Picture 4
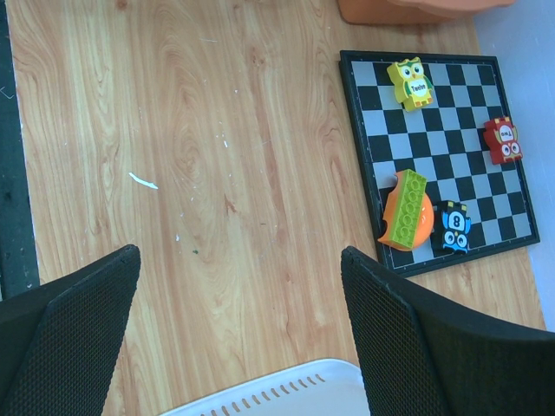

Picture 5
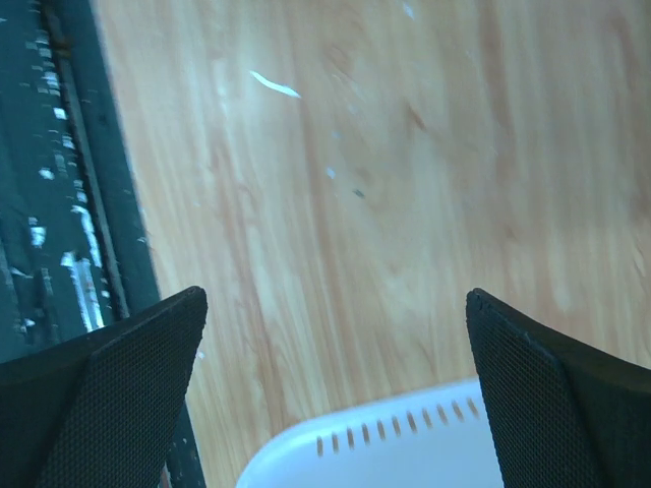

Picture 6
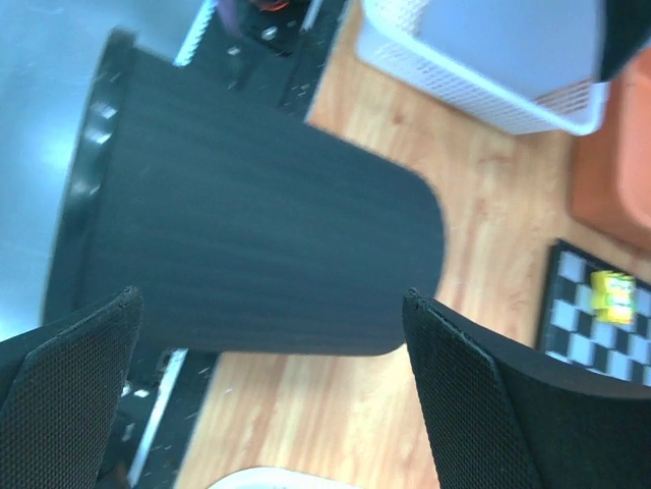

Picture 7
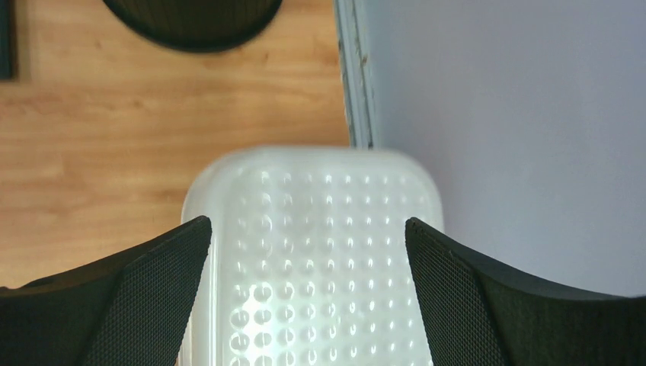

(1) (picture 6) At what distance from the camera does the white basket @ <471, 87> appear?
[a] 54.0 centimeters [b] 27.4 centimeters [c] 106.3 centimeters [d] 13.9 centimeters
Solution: a
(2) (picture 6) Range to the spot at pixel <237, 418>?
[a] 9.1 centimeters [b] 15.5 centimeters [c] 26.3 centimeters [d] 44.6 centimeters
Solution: d
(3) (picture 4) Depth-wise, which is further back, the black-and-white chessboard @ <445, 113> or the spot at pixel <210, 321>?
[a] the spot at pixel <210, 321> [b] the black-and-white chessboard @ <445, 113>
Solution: b
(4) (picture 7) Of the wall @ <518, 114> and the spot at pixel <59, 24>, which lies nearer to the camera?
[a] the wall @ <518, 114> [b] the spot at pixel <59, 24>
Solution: a
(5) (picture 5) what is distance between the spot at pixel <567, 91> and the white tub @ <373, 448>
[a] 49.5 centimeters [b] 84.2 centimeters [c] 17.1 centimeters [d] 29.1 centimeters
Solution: d
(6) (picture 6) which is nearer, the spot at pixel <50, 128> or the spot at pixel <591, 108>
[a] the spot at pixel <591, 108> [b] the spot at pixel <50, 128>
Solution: b
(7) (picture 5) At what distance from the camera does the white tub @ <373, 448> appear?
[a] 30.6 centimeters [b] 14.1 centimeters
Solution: a
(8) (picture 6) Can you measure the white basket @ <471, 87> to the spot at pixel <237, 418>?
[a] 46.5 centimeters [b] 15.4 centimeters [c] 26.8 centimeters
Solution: a
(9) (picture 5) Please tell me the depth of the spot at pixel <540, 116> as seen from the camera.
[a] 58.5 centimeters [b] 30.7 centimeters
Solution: b
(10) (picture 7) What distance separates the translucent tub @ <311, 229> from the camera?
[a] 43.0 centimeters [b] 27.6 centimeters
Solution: b
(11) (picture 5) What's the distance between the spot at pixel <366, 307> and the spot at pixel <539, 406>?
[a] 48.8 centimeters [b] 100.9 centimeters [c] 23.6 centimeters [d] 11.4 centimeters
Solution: c
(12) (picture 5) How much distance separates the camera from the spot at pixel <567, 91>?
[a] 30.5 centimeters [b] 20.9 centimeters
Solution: a
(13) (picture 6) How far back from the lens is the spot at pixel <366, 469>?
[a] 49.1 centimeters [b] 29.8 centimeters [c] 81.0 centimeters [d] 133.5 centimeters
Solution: a
